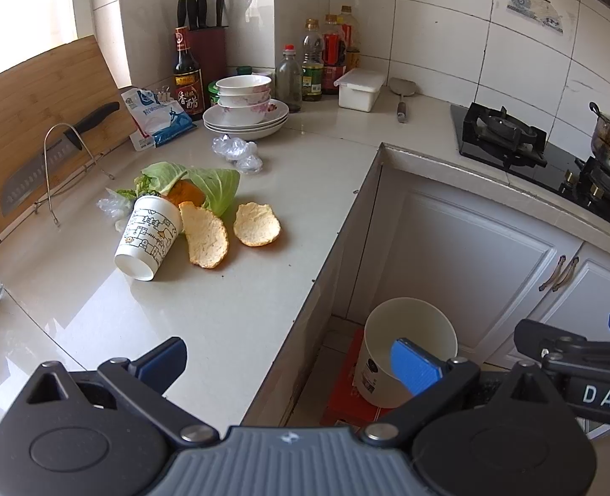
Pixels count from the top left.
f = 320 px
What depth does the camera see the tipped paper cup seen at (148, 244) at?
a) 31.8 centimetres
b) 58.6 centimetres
a) 31.8 centimetres
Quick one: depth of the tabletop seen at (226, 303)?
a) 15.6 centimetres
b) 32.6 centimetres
b) 32.6 centimetres
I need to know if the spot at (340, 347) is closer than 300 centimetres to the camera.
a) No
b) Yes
b) Yes
